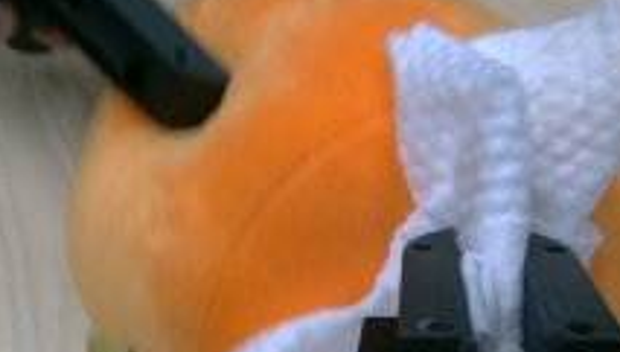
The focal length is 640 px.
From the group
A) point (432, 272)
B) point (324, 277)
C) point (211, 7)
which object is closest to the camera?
point (432, 272)

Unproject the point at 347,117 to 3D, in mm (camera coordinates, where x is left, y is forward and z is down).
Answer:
(-7, 110, -10)

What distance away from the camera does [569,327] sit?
6.8 centimetres

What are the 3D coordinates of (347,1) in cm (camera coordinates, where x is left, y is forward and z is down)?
(-0.8, 13.0, -3.4)

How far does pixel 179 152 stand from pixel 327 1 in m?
0.043

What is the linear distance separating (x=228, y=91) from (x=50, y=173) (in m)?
0.133

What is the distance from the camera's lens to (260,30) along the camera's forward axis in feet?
0.475

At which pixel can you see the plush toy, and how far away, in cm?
[272, 210], 12.3 cm

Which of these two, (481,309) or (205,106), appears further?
(205,106)

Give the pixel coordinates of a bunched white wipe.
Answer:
(531, 106)

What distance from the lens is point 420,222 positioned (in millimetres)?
98

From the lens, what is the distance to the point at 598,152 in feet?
0.324

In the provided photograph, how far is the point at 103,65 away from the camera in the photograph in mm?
144

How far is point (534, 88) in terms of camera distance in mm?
102

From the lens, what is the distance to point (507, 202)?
0.293ft

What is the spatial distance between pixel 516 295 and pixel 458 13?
6.6 centimetres

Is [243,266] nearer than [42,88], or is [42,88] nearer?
[243,266]

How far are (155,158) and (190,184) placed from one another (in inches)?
0.53

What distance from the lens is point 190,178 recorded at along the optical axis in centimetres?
13.2
